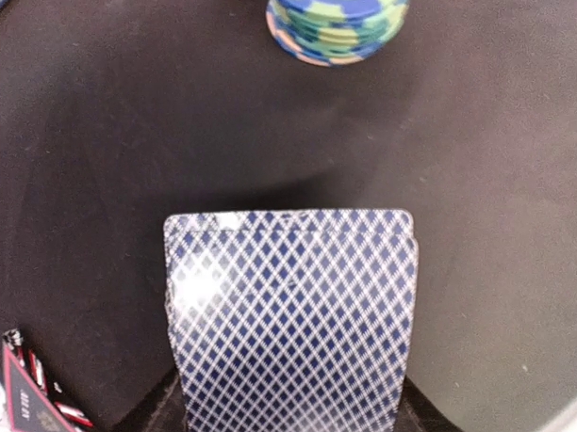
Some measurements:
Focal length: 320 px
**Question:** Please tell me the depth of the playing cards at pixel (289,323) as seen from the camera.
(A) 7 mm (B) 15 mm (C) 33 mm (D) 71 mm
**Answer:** (D) 71 mm

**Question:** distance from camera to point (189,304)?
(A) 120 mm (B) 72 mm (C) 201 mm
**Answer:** (B) 72 mm

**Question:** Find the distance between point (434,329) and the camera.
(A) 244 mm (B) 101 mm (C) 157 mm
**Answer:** (B) 101 mm

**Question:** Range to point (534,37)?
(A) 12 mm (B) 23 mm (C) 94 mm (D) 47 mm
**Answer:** (C) 94 mm

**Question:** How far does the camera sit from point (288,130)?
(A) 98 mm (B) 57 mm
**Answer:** (A) 98 mm

